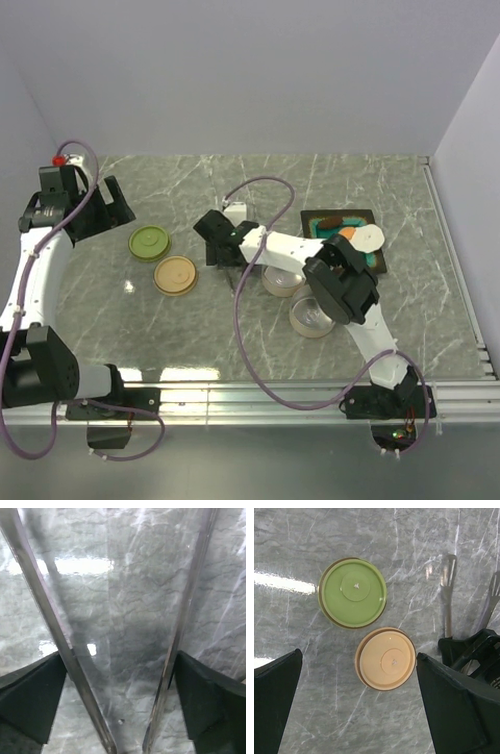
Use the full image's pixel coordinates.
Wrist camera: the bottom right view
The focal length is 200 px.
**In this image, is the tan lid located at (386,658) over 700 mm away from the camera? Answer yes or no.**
No

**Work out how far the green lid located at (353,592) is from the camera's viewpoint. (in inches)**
12.4 in

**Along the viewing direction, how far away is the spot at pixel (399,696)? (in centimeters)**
38.6 cm

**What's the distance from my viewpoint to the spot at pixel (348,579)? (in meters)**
0.310 m

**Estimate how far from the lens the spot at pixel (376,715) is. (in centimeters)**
37.4 cm

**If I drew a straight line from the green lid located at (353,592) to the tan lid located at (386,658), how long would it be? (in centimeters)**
12.7 cm

